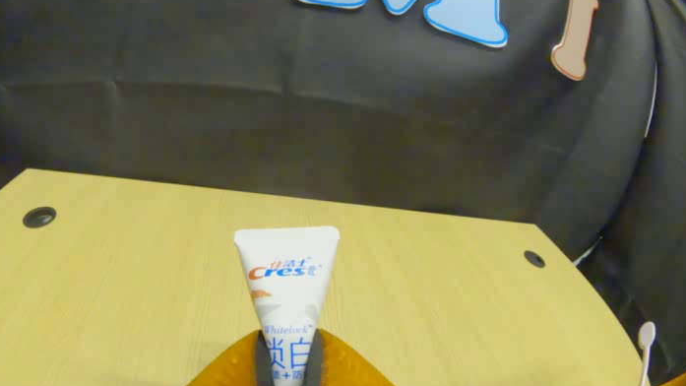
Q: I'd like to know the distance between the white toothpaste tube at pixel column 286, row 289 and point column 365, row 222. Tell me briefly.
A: Around 16.6 in.
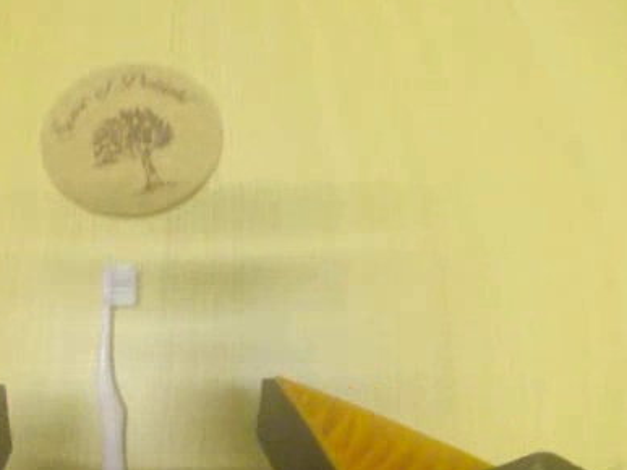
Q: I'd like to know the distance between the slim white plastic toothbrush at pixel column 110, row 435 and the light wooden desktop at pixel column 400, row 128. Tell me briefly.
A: Around 8.9 in.
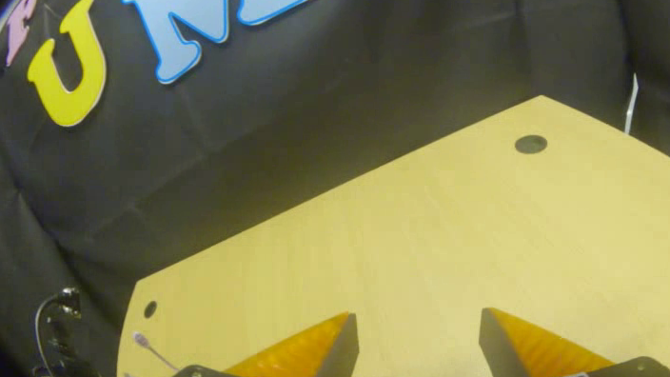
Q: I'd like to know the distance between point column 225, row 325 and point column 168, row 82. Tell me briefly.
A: Around 19.3 in.
